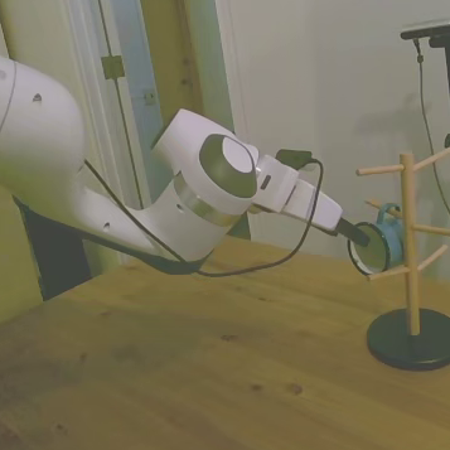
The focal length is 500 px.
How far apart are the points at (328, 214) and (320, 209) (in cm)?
1.3
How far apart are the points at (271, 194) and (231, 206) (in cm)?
9.1
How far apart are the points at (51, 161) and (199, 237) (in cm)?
20.3
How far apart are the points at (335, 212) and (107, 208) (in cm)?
29.2
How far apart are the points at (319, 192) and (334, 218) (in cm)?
4.3
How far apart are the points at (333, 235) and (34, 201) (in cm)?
48.8
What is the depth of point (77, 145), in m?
0.48
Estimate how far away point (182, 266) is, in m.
0.62
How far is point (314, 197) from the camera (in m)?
0.66
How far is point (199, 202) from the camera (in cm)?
57.5
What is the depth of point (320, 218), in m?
0.66
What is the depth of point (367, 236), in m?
0.76
